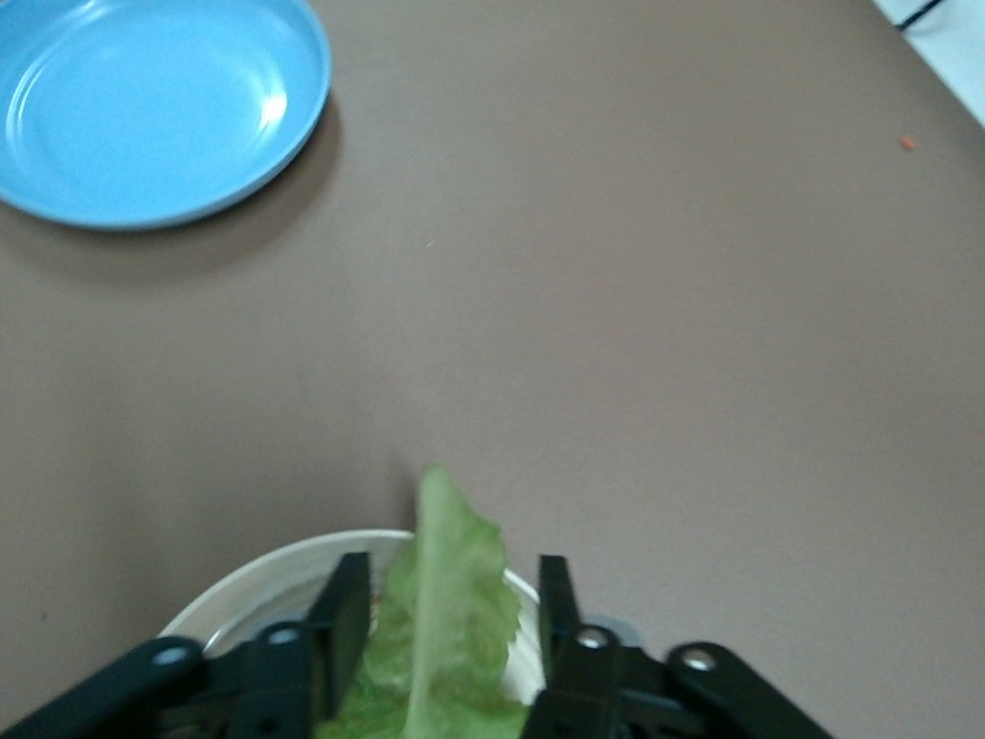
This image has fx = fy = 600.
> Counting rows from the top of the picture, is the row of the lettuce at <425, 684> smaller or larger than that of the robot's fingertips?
larger
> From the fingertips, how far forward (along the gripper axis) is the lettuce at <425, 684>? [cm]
3.6 cm
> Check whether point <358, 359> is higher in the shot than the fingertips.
yes
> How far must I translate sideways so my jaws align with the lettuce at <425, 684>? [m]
left 0.013 m
